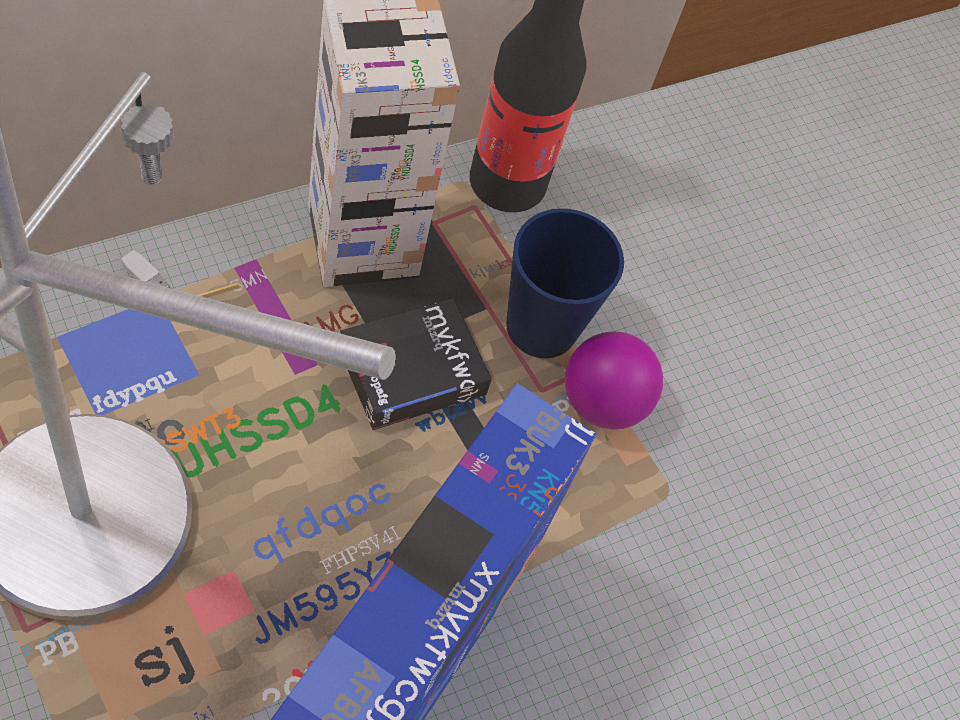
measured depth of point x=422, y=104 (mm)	825
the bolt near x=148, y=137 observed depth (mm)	655
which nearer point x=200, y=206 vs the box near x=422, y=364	box near x=422, y=364
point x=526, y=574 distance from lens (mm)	908
